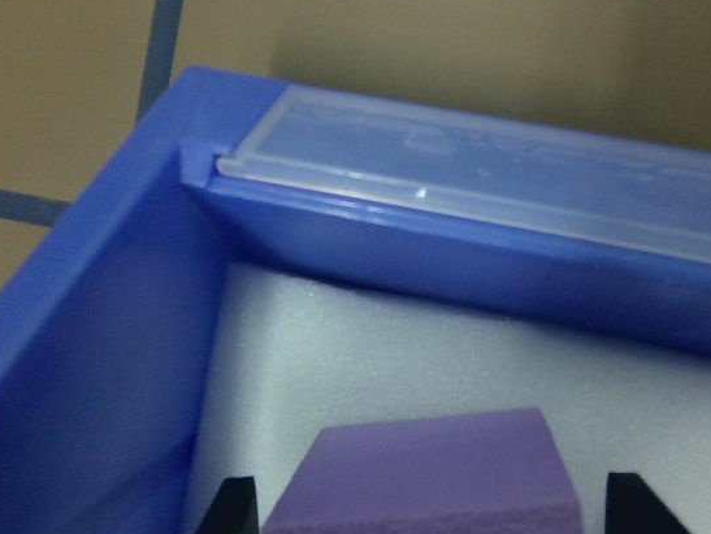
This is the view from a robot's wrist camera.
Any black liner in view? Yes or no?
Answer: no
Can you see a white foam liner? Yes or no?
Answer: yes
